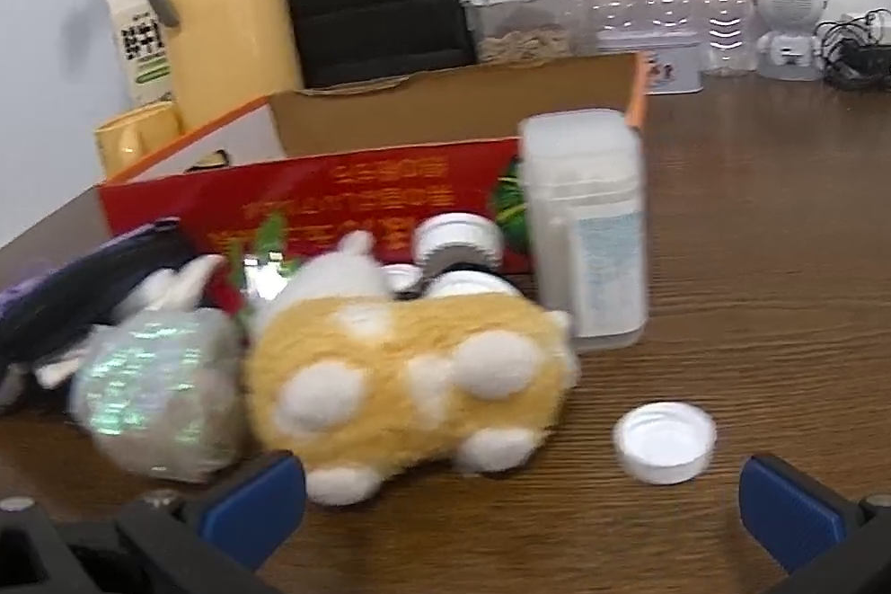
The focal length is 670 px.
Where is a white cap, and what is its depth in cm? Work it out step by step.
Location: (664, 442)
Edges: (613, 443), (715, 443)
Size in the image = 715 - 613 = 102 px
True size ~ 3.2 cm
Distance = focal length * true size / size in the image = 670 * 3.2 / 102 = 21.0 cm
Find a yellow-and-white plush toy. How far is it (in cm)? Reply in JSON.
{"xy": [408, 370], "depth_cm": 19.1}
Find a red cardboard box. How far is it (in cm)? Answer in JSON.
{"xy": [345, 190], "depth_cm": 32.0}
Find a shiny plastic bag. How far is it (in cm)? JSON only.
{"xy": [161, 388], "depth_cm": 19.2}
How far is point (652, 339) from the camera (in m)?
0.268
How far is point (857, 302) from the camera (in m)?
0.271
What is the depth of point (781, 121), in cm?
53.0
